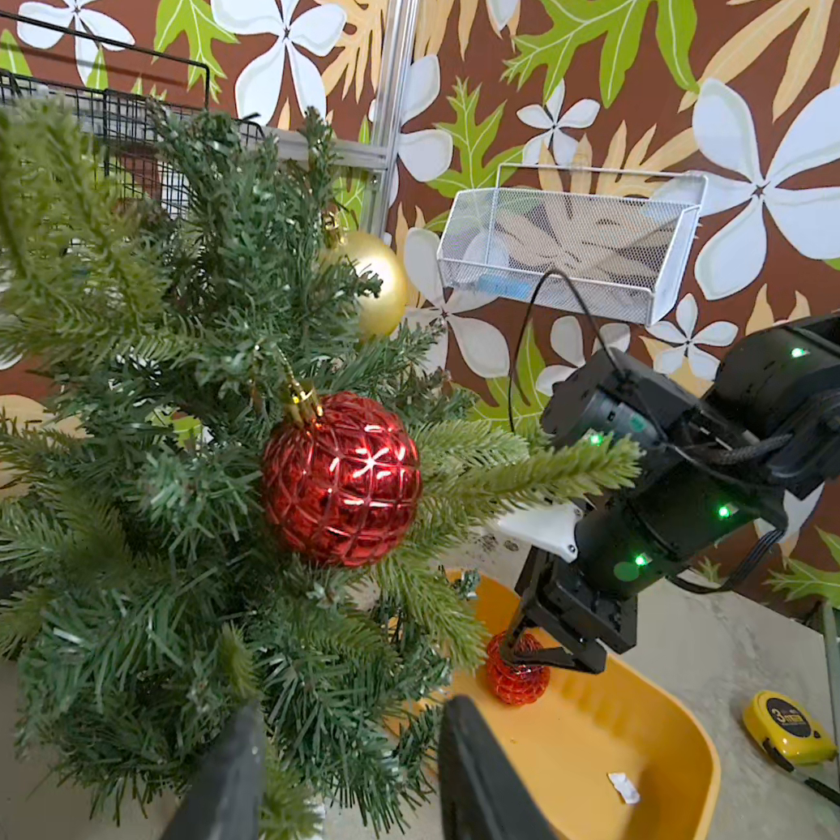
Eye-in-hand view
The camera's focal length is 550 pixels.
Operator: Let me know the depth of the faceted red ball. Give it in centimeters.
Robot: 16.2 cm
Operator: What gripper opening do I need for the faceted red ball? Give it in centimeters.
Robot: 5.0 cm
Operator: What's the depth to the yellow tape measure? Give it in centimeters.
Robot: 46.9 cm
